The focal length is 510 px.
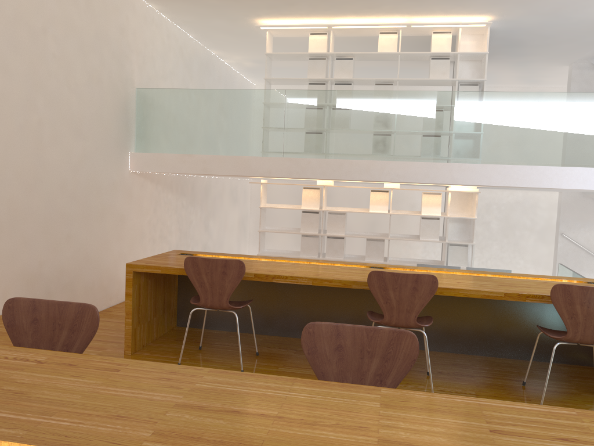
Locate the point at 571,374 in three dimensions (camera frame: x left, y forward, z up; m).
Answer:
(-1.79, 3.36, -0.99)

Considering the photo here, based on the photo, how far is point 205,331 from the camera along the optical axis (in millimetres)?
3960

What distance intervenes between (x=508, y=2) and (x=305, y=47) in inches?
125

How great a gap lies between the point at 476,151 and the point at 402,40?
2.73m

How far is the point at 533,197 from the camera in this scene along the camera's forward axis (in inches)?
406

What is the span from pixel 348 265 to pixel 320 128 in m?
2.50

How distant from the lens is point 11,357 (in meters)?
1.54

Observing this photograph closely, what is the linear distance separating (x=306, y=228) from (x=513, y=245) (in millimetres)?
5466

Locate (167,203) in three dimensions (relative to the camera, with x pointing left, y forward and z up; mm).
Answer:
(1808, 7206, 272)

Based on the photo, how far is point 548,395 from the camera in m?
2.99

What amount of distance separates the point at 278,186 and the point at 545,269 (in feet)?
18.9

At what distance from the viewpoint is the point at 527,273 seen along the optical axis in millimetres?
10429

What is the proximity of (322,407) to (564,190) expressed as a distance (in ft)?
22.4

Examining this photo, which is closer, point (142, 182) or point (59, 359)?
point (59, 359)

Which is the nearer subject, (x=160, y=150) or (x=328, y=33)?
(x=160, y=150)

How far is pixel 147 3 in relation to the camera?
6.30 m

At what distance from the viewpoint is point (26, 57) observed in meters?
4.32

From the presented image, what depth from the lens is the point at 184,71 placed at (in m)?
7.53

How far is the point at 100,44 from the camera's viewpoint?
5.37m

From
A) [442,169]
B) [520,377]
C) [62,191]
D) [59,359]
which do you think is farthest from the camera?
[442,169]

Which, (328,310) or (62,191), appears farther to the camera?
(62,191)

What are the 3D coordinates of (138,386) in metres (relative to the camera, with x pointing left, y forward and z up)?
(0.42, 1.37, -0.43)

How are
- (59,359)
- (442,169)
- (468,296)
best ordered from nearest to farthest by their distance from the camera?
(59,359), (468,296), (442,169)
